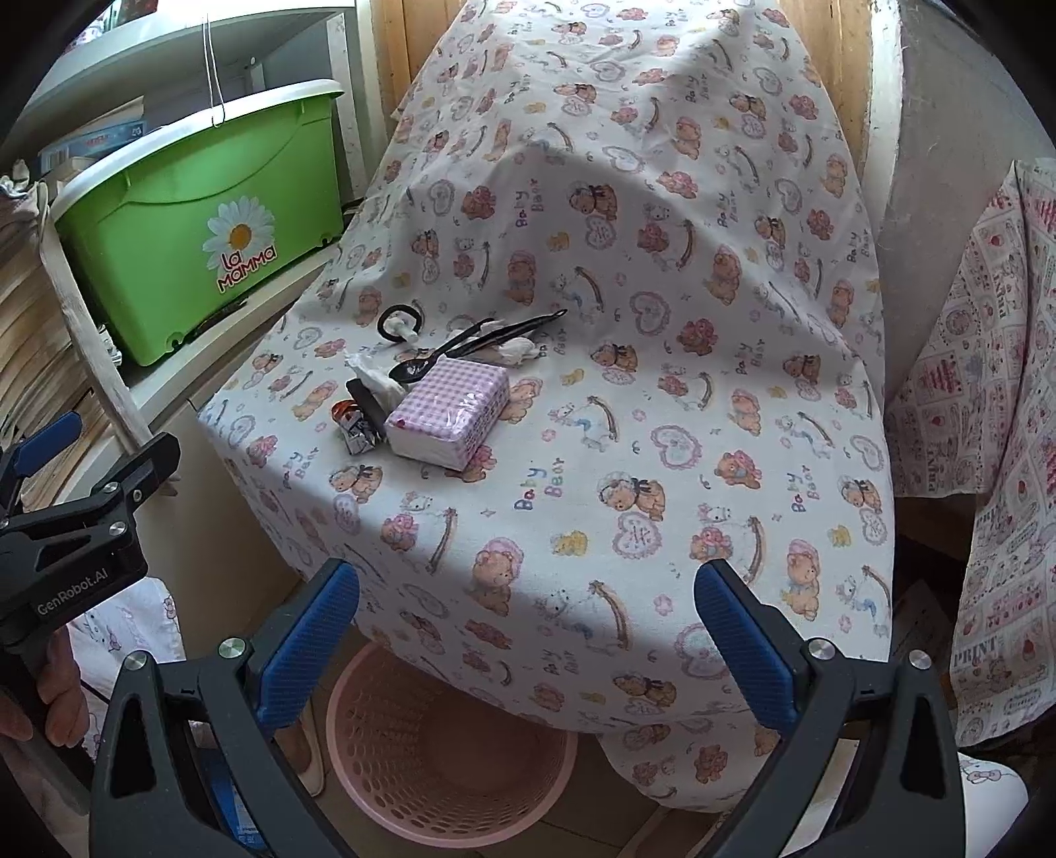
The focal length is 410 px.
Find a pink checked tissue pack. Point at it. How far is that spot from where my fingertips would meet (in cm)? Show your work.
Where the fingertips would meet: at (531, 556), depth ~ 12.9 cm
Pink checked tissue pack: at (445, 418), depth ~ 22.6 cm
Ahead = object depth - fingertip depth = 22.6 - 12.9 = 9.7 cm
Right of the fingertips ~ -4.7 cm
Down from the fingertips ~ -5.1 cm
Total distance = sqrt(ahead**2 + right**2 + down**2) = sqrt(9.7**2 + (-4.7)**2 + (-5.1)**2) = 11.9 cm
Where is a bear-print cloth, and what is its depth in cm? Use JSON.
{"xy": [643, 171], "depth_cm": 24.1}
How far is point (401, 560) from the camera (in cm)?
21.2
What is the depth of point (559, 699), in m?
0.24
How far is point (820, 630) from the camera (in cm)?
15.0
